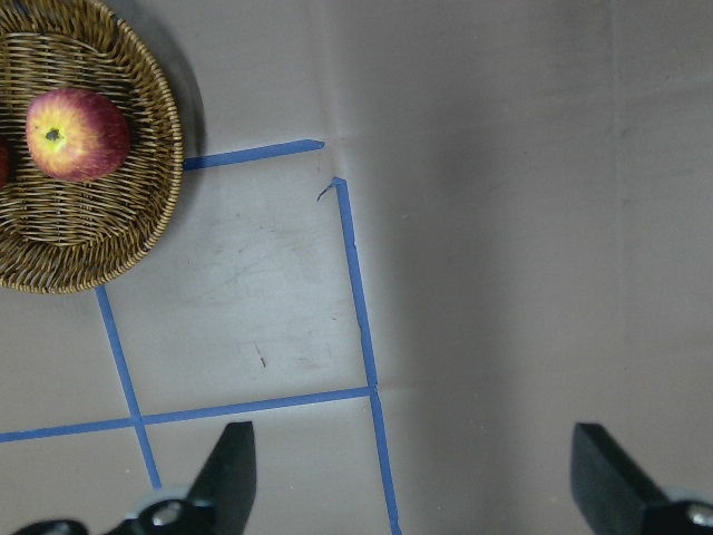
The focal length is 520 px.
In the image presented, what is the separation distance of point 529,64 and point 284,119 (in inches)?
8.14

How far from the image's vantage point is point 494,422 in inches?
20.26

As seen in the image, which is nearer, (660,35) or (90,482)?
(660,35)

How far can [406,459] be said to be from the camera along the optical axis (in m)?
0.527

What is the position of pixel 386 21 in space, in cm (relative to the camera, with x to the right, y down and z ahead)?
(1.6, -19.6, 41.6)

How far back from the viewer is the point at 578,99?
16.96 inches

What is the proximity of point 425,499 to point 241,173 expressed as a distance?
1.232ft

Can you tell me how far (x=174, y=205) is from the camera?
46.0 centimetres

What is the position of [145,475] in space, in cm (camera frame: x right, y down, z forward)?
(-22.9, 21.7, 53.8)

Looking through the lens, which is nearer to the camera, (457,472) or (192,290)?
(192,290)

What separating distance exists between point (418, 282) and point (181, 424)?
0.909ft

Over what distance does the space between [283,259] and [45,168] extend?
7.77 inches

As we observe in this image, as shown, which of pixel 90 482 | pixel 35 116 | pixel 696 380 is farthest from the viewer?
pixel 90 482

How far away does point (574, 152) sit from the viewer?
0.443 m

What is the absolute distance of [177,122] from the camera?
15.91 inches

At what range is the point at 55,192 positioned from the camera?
1.490ft

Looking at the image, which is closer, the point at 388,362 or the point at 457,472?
the point at 388,362

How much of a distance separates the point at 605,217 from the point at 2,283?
1.721 ft

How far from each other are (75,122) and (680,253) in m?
0.511

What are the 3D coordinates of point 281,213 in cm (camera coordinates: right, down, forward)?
(-7.5, -4.7, 46.1)

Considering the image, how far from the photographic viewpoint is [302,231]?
1.526 feet

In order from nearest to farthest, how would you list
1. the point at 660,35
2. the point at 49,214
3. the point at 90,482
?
the point at 660,35, the point at 49,214, the point at 90,482

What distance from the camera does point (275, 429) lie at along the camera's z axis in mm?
520
